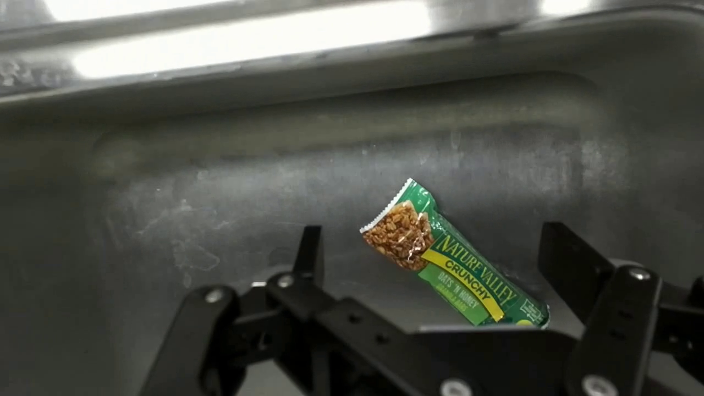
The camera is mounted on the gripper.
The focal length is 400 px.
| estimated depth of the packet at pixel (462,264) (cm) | 26.0 |
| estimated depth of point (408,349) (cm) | 8.0 |
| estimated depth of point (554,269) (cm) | 14.9 |
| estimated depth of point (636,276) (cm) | 10.7 |
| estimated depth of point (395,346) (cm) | 8.1 |
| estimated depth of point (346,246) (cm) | 28.9 |
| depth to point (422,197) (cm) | 26.6 |
